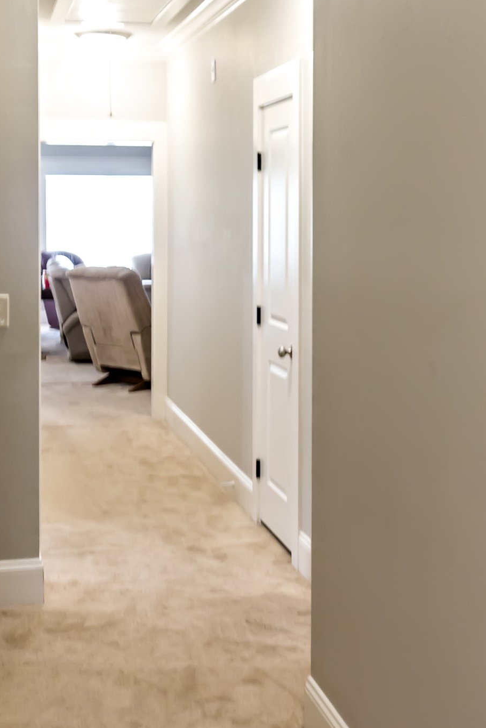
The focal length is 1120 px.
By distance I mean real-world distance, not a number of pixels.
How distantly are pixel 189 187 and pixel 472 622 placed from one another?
496 centimetres

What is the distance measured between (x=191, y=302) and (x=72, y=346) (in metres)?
4.24

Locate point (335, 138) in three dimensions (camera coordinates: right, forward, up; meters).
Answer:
(0.23, 2.76, 0.57)

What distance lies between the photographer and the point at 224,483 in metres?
5.86

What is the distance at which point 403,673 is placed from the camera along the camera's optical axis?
2.44 m

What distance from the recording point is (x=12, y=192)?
160 inches

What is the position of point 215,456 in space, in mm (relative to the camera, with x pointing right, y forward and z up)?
(-148, 6095, -485)

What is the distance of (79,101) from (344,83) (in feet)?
15.8

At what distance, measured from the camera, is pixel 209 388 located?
247 inches

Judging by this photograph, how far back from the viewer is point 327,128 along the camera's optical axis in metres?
2.82

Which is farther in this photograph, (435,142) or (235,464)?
(235,464)

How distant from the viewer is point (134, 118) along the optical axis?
24.1ft

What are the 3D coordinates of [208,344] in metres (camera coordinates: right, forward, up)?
(-0.19, 6.28, 0.12)

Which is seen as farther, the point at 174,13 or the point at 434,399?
the point at 174,13

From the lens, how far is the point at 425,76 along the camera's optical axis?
2212 mm

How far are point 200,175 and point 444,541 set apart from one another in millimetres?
4474

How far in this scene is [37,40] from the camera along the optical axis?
3863mm

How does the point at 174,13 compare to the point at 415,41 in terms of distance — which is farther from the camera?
the point at 174,13

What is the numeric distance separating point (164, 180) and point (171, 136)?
12.0 inches

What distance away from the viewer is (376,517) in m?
2.57

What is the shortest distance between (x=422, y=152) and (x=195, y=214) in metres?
4.42
